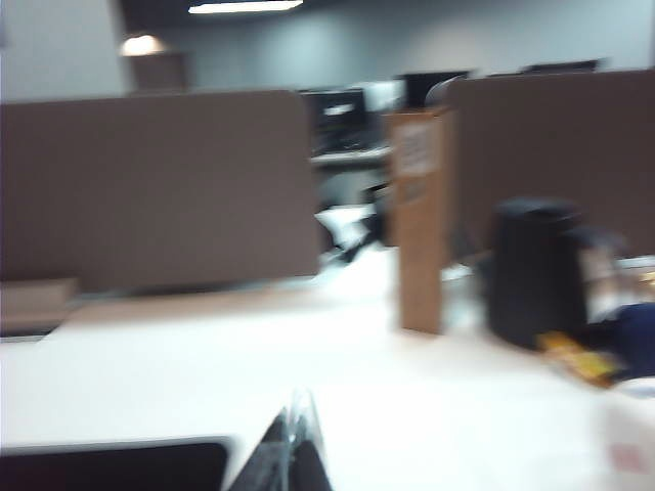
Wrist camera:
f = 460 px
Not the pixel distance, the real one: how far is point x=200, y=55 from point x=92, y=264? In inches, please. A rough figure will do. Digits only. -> 175
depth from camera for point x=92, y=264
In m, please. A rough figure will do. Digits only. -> 0.78
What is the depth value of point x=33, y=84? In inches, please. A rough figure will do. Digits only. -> 75
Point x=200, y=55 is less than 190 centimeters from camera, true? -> No.
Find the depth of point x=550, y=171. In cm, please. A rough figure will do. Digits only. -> 75
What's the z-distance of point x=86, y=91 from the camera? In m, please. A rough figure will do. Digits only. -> 2.03
